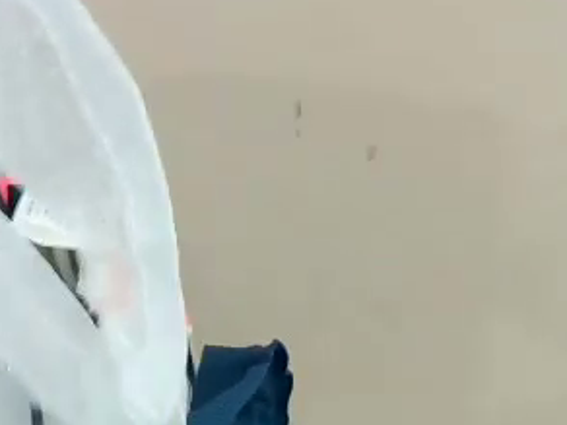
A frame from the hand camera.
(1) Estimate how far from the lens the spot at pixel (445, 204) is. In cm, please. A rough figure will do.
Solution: 50 cm
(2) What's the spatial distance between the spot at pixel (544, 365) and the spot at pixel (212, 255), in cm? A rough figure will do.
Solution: 31 cm
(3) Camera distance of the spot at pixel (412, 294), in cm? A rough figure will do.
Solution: 49 cm
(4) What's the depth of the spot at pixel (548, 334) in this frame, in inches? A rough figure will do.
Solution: 22 in
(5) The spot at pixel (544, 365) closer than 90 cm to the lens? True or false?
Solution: true
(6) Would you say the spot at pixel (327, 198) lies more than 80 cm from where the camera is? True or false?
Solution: false
